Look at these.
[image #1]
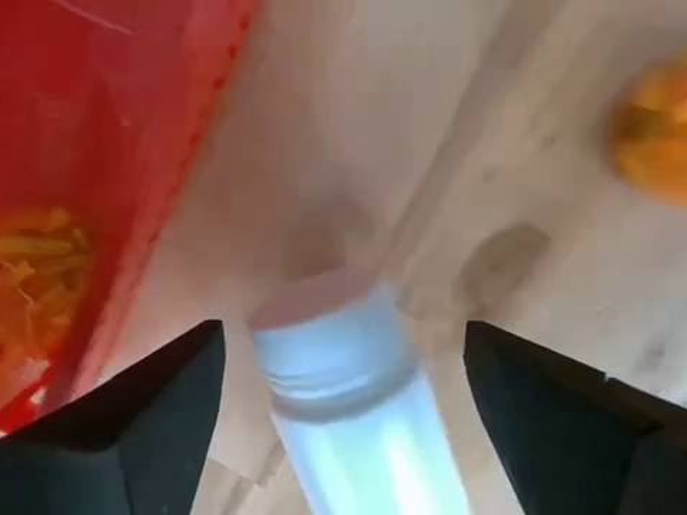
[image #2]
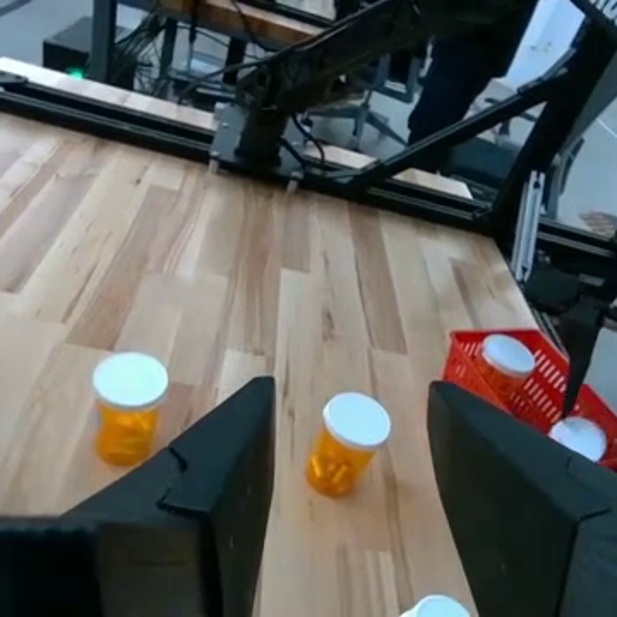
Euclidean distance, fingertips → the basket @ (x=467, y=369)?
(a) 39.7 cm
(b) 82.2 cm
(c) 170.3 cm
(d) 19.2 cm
a
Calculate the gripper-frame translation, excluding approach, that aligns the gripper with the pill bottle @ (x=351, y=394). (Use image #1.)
0.1 cm left, then 0.7 cm down
